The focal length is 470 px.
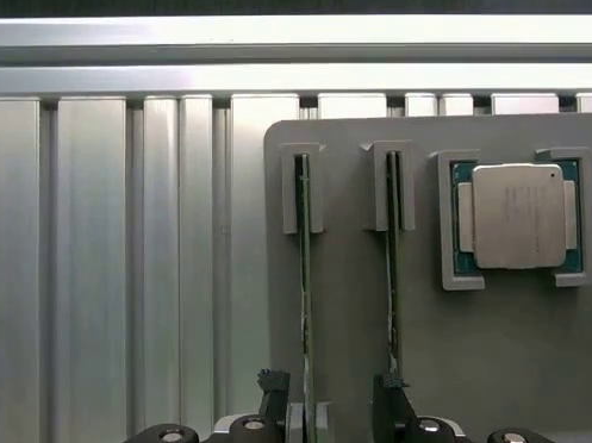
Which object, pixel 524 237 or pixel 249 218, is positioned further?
pixel 249 218

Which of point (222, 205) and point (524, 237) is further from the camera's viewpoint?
point (222, 205)

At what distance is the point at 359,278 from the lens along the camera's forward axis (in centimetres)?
20.4

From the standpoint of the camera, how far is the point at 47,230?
0.710 feet

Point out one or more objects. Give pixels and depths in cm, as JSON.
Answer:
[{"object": "ram", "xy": [306, 279], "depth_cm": 18.1}]

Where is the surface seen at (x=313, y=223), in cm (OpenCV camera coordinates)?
(0.7, 0.1, 18.3)

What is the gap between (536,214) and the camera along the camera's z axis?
0.189 metres

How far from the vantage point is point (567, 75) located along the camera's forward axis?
0.212 metres

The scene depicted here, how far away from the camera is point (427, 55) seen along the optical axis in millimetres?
216

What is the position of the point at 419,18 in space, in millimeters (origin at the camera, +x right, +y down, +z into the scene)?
(58, -95, 214)

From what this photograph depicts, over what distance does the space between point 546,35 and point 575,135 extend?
0.050 metres

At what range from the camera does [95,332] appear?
21.5cm

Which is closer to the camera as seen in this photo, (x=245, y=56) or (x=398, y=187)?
(x=398, y=187)

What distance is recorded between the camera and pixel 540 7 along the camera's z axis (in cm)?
105.6

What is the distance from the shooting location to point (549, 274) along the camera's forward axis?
0.196m

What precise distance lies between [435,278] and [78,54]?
0.630 ft

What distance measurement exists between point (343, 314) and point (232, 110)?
0.342ft

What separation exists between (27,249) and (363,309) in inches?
6.07
